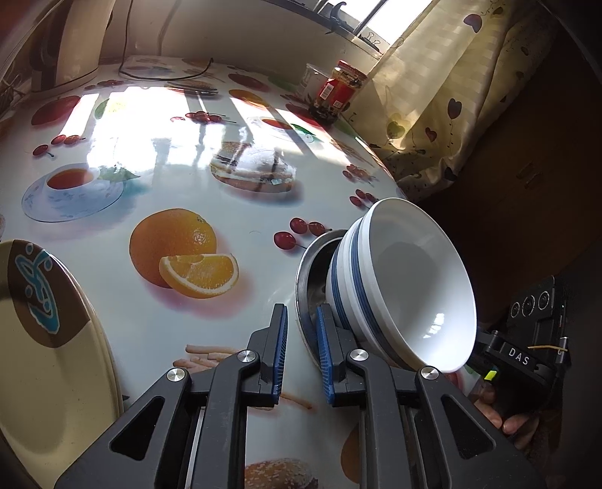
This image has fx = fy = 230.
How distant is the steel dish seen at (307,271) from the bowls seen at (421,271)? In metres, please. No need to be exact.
Around 0.09 m, point to point.
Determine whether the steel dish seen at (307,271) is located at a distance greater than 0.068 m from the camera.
yes
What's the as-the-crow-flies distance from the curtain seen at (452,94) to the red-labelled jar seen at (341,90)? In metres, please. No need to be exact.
Around 0.39 m, point to point.
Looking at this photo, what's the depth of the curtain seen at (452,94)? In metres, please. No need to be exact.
0.43 m or so.
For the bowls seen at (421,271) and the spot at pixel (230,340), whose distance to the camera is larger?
The bowls seen at (421,271) sits farther back.
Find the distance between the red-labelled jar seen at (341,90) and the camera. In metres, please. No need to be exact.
About 0.35 m from the camera.
